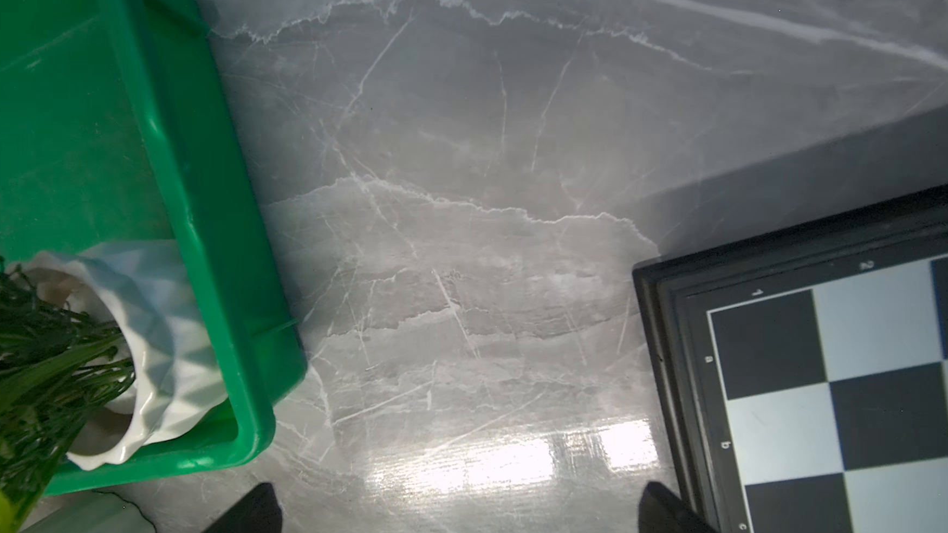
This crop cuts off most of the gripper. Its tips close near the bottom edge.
Centering the tool tip on the potted gypsophila calls for a sideways translation of 15 centimeters to the left.
The lateral offset of the black-and-grey checkered board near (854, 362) from the gripper fingertips is 15 centimeters to the right.
Projected onto the approach axis, the distance from the fingertips to the potted gypsophila comes to 6 centimeters.
For the fingertips to be even with the black-and-grey checkered board, the arm must advance 5 centimeters.
